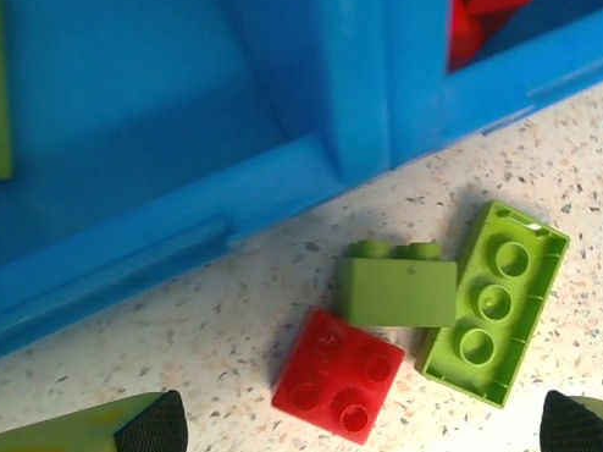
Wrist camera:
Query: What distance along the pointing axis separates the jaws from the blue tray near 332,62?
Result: about 0.9 in
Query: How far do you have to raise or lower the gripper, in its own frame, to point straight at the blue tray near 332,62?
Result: 2.5 in up
